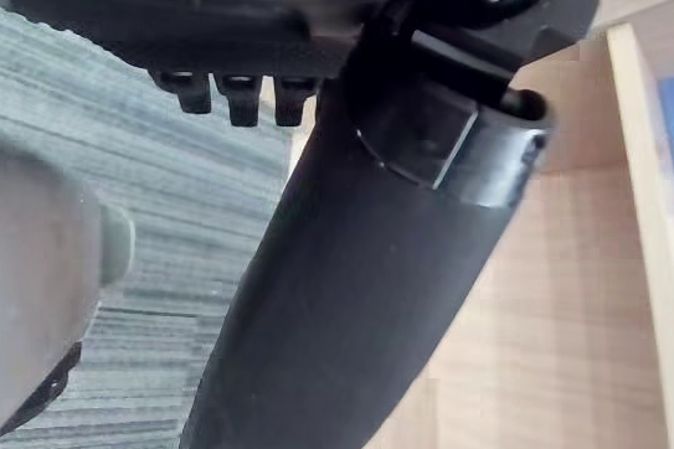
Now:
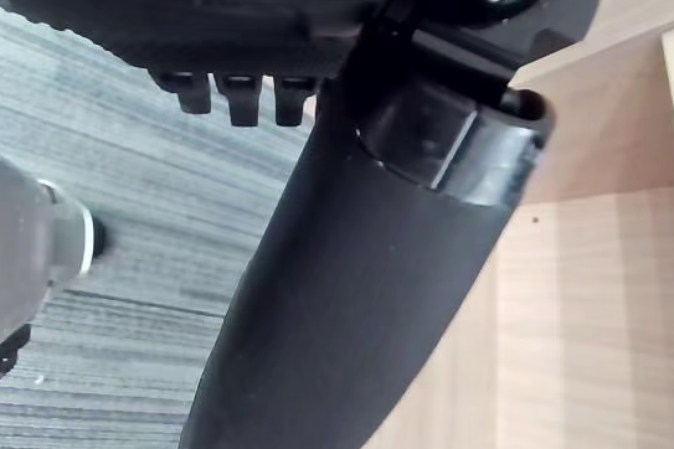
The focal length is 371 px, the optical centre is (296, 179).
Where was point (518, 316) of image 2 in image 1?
hidden
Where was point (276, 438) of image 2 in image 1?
on the gripper
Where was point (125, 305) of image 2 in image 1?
hidden
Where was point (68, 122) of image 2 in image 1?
out of view
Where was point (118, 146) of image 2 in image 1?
[44, 130]
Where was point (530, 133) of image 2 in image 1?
on the gripper
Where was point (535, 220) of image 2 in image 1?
hidden
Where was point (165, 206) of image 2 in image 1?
[104, 198]
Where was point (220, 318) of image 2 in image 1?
[171, 316]
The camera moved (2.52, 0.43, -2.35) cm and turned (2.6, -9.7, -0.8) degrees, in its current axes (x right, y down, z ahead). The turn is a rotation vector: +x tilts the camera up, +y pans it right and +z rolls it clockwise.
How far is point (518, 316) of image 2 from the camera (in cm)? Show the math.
Same point in image 1: hidden, so can't triangulate
Depth by eye ≈ 68.3 cm
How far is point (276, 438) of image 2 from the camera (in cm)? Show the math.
Same point in image 1: it moves with the camera, so can't triangulate
Depth by eye ≈ 6.5 cm
